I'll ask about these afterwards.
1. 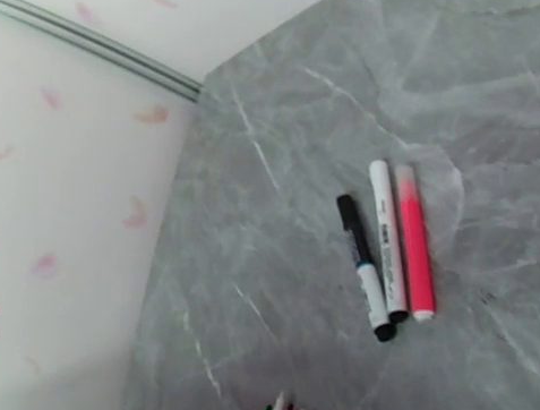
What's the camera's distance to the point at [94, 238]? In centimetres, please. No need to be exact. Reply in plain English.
The camera is 78 cm from the point at [94, 238].

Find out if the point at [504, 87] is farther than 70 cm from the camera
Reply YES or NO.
NO.

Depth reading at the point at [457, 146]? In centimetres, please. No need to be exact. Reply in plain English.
36 cm or so.

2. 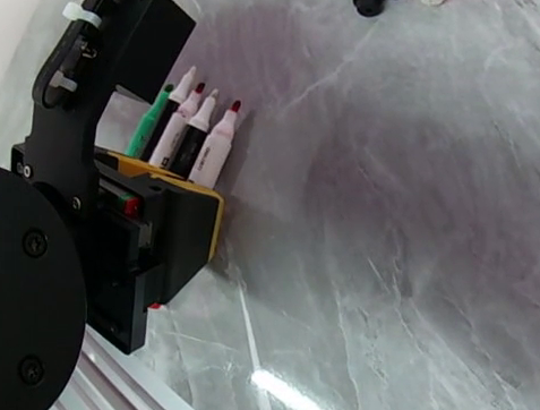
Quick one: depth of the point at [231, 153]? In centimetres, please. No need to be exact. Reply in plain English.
It's about 28 cm away.

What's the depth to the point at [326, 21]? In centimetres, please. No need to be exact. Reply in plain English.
Estimated at 26 cm.

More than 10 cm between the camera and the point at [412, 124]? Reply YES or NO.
YES.

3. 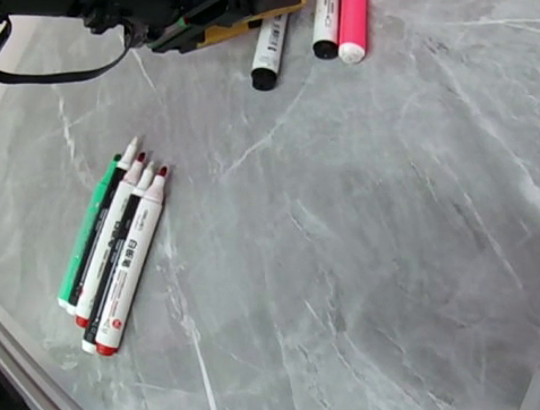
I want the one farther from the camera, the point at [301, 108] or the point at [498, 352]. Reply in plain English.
My answer is the point at [301, 108].

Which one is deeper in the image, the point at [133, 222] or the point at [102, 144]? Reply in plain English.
the point at [102, 144]

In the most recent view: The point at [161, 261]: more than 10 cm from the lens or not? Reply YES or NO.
YES.

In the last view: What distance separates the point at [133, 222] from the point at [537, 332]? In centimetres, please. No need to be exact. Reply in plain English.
About 25 cm apart.

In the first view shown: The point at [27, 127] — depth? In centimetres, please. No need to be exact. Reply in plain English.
74 cm.

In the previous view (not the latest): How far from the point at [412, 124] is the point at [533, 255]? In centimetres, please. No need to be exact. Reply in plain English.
Looks like 8 cm.

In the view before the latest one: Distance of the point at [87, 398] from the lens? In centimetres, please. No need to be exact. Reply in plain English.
I'd estimate 31 cm.

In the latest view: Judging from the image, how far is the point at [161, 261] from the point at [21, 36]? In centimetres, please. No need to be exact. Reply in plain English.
Looks like 54 cm.

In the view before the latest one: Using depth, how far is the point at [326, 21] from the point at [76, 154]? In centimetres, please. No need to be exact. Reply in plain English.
They're about 17 cm apart.

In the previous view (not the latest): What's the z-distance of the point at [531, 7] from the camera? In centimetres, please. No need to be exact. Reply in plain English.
It's roughly 20 cm from the lens.

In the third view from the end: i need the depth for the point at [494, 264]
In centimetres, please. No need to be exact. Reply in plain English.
The point at [494, 264] sits about 30 cm away.

